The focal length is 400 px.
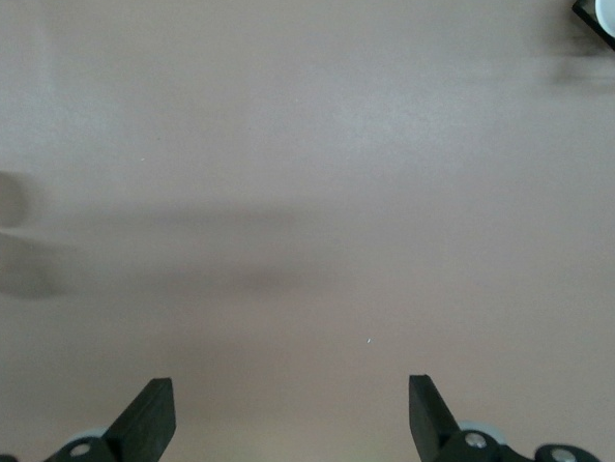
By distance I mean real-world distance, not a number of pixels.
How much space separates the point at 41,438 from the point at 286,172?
2.033 feet

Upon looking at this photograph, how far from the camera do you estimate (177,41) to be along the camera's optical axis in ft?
1.827

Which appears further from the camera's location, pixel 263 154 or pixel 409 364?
pixel 409 364

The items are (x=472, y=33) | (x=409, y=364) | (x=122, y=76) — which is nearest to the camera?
(x=472, y=33)

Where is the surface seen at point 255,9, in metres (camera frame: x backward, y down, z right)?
(-0.543, -0.298, -0.070)

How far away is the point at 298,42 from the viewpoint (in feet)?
1.799

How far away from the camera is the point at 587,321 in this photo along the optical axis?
0.599 m

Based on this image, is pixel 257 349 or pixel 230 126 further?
pixel 257 349

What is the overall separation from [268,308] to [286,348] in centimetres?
7.3

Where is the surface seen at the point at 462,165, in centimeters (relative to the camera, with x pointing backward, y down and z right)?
(-56.7, -9.4, 22.1)

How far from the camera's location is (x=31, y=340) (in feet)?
2.146

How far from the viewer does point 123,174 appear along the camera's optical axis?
0.596m

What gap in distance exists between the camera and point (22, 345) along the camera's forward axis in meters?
0.657

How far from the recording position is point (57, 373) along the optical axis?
66.3 centimetres

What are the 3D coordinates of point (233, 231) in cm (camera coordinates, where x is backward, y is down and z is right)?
(-60.3, 0.1, -11.0)

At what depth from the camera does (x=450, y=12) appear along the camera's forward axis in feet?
1.738

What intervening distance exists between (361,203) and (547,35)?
334 mm

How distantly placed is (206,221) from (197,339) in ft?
0.630

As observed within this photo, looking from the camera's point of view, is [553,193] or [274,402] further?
[274,402]

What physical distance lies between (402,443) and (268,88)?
0.601 metres

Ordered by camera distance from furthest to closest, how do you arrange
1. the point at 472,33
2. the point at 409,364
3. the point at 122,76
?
the point at 409,364
the point at 122,76
the point at 472,33

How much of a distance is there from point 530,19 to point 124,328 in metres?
0.744

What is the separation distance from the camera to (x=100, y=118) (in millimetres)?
582
